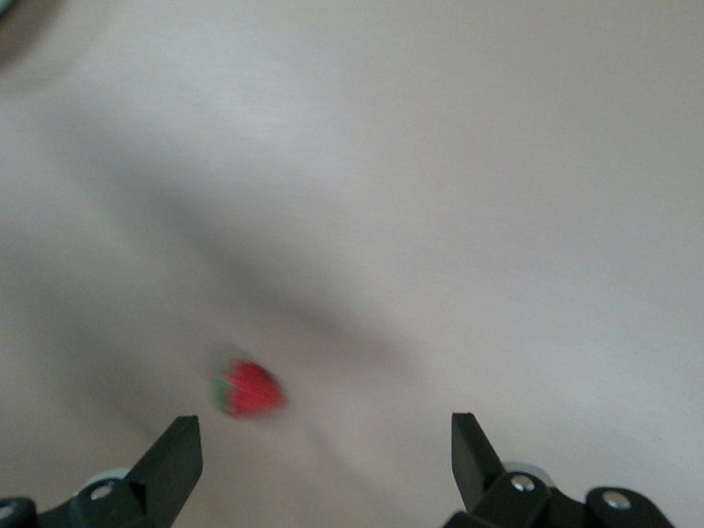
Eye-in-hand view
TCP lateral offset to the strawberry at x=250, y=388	0.047 metres to the left.
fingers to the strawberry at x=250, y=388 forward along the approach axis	0.072 metres.
